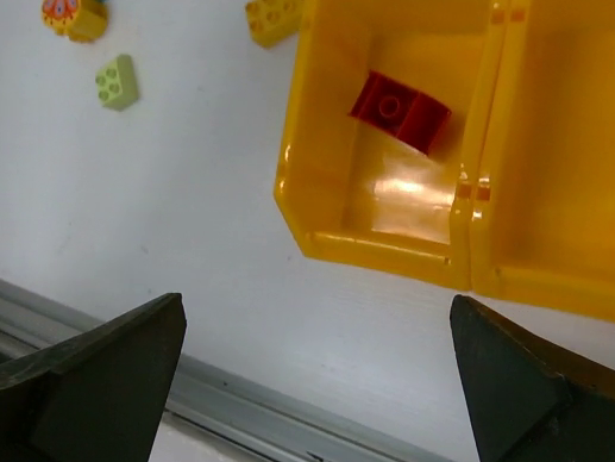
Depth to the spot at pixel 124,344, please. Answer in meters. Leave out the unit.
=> 0.110
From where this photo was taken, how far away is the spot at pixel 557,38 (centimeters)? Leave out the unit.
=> 27.7
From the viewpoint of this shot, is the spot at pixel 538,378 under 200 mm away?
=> yes
